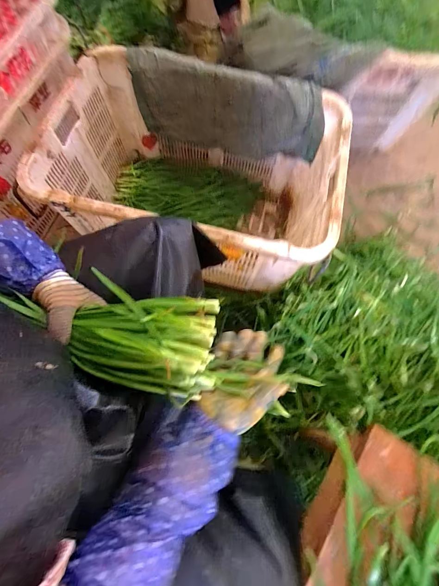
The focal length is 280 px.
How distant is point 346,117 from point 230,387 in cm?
66.6

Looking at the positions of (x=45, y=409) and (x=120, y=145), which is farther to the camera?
(x=120, y=145)

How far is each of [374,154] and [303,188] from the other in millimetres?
387

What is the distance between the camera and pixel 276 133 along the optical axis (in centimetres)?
76.1

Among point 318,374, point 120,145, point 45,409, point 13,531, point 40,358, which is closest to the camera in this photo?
point 13,531

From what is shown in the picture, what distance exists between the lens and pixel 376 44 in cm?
70.2

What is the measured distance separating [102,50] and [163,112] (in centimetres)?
18.7

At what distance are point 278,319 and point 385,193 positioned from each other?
27.69 inches

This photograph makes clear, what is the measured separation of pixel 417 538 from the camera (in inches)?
13.64

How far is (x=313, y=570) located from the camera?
338 mm

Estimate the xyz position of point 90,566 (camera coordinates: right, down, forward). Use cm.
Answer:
(-11.6, 24.6, 24.9)

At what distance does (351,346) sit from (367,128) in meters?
0.757

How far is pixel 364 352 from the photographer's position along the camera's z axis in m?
0.603

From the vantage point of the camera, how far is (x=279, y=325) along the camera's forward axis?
0.634 metres

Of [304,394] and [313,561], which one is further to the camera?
[304,394]

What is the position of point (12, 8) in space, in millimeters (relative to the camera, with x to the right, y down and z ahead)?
(-423, -581, 563)

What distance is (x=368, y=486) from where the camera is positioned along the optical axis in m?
0.367

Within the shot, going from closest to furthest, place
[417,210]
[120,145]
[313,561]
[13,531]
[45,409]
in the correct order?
[13,531] → [45,409] → [313,561] → [120,145] → [417,210]

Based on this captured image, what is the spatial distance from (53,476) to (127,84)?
0.886 meters

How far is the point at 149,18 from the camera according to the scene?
3.287 feet

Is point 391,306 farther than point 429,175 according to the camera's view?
No

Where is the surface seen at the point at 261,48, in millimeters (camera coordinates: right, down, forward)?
(112, -648, 731)

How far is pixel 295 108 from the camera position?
685 mm
